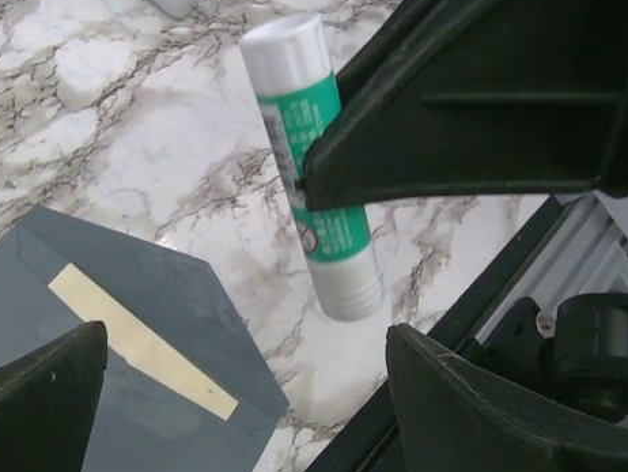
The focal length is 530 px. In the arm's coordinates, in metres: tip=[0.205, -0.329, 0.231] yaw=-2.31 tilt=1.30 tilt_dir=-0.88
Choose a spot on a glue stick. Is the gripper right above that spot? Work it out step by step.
Glue stick: pixel (286, 57)
Spot straight below the gripper: (104, 419)
Offset right in the image ≈ -0.016 m (measured parallel to the ground, though from here the point appears right of the landing spot)
Offset up in the image ≈ 0.045 m
Image right, in the arm's axes = (cos(yaw), sin(yaw)) = (cos(-2.31), sin(-2.31)) = (-0.674, -0.739)
Image up, in the arm's axes = (-sin(yaw), cos(yaw)) = (0.739, -0.674)
Move = offset right × image right + offset up × image up = -0.016 × (-0.674, -0.739) + 0.045 × (0.739, -0.674) = (0.044, -0.019) m
Target = tip + move = (0.205, -0.329) + (0.044, -0.019) = (0.249, -0.348) m
Length of the move = √(0.044² + (-0.019)²) = 0.048 m
Lined up (within 0.02 m)? 0.048 ≥ 0.02, so no
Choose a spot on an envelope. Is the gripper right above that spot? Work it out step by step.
Envelope: pixel (192, 406)
Spot straight below the gripper: (104, 419)
Offset right in the image ≈ 0.055 m
Offset up in the image ≈ 0.011 m
Image right, in the arm's axes = (cos(yaw), sin(yaw)) = (cos(-2.31), sin(-2.31)) = (-0.674, -0.739)
Image up, in the arm's axes = (-sin(yaw), cos(yaw)) = (0.739, -0.674)
Move = offset right × image right + offset up × image up = 0.055 × (-0.674, -0.739) + 0.011 × (0.739, -0.674) = (-0.029, -0.048) m
Target = tip + move = (0.205, -0.329) + (-0.029, -0.048) = (0.176, -0.377) m
Length of the move = √((-0.029)² + (-0.048)²) = 0.056 m
Lined up (within 0.02 m)? 0.056 ≥ 0.02, so no
